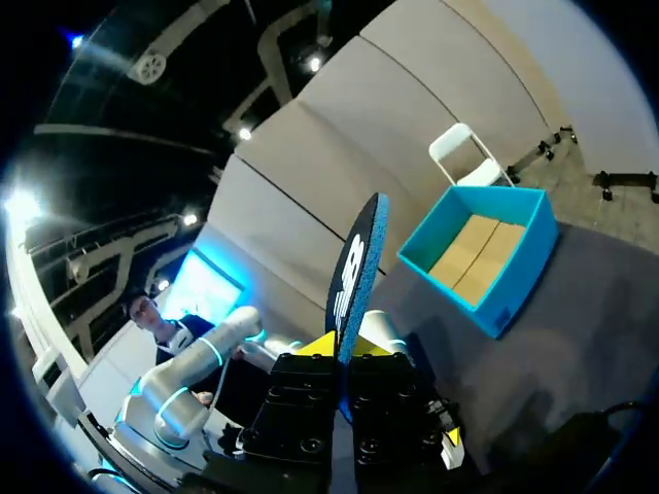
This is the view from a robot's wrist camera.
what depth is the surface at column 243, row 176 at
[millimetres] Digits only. 1427
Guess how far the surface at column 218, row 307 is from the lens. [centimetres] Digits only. 179.8
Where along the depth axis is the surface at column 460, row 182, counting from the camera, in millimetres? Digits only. 1488
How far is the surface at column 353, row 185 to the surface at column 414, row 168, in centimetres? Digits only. 57.7
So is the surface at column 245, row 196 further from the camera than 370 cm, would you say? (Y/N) N.
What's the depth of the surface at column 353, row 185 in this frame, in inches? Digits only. 64.5
